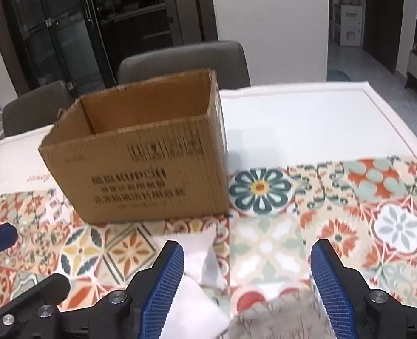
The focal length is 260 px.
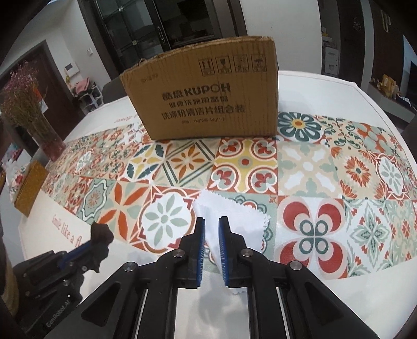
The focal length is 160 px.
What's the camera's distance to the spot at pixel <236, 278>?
approx. 65 mm
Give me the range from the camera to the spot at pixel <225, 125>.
approx. 236 mm
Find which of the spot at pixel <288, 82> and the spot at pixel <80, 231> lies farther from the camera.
the spot at pixel <288, 82>
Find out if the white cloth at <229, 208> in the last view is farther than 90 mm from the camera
yes
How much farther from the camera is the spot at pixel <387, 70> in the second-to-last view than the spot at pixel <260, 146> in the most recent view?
1987 mm
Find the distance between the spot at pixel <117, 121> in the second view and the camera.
approx. 459 mm
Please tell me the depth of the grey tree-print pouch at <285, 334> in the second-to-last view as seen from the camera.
approx. 207 mm
